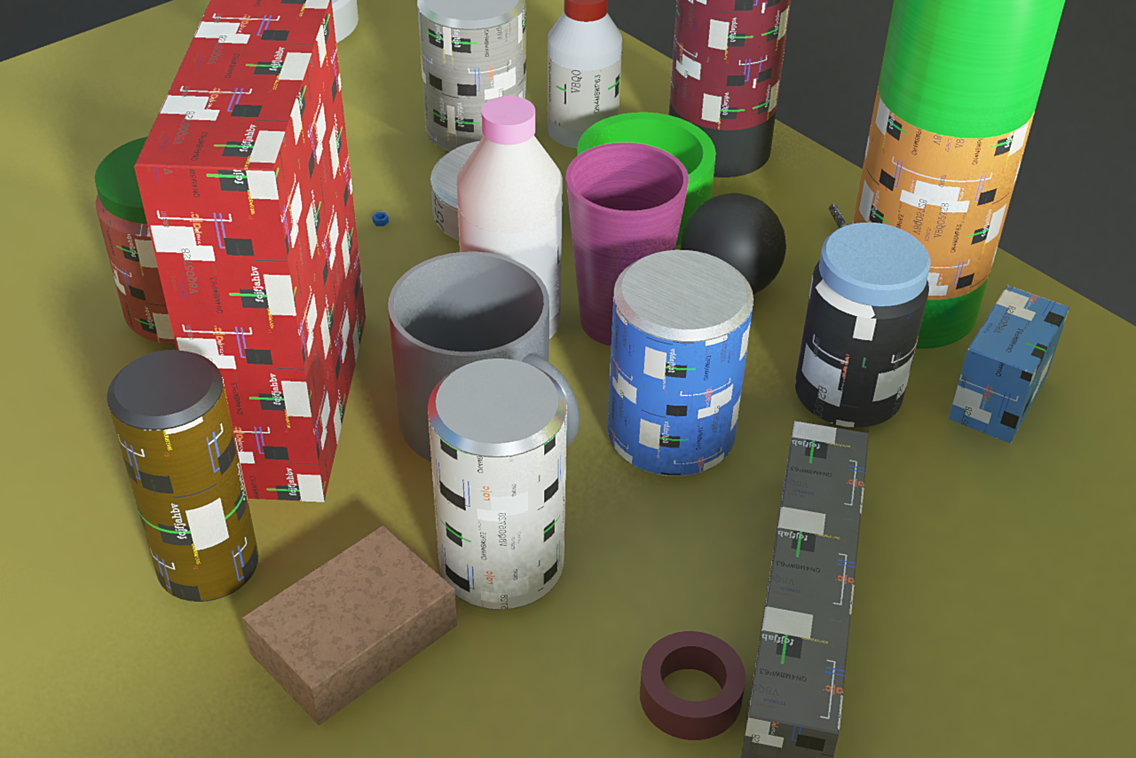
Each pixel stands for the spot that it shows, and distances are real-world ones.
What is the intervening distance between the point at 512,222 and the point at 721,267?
0.126 m

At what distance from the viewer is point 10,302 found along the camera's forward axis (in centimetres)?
91.9

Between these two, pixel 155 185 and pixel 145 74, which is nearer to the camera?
pixel 155 185

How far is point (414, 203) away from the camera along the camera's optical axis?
100.1 centimetres

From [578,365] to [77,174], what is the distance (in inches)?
15.80

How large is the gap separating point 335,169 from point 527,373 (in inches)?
7.05

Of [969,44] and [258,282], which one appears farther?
[969,44]

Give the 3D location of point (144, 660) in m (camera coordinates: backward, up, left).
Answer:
(-0.721, -0.140, 0.211)

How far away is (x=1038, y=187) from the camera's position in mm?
2057

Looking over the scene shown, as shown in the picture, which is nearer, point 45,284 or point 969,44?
point 969,44

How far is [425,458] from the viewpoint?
2.701ft

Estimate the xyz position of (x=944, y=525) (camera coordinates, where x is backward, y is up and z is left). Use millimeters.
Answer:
(-793, -80, -206)

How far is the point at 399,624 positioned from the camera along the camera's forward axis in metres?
0.700

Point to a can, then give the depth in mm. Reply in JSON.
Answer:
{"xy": [677, 361], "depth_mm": 752}

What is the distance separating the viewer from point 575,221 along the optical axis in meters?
0.841

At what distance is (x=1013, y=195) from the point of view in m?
2.043

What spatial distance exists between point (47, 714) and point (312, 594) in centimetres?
13.8

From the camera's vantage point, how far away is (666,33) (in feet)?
7.730
